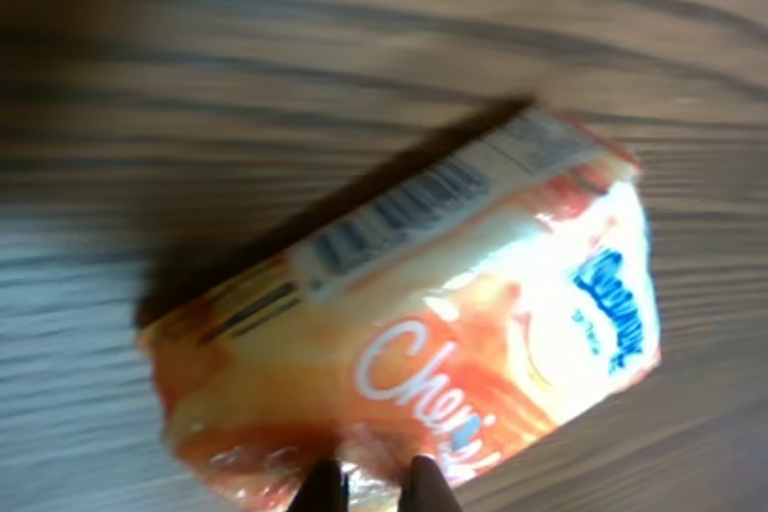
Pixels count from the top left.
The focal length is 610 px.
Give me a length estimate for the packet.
around 73 mm
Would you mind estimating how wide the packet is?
around 47 mm
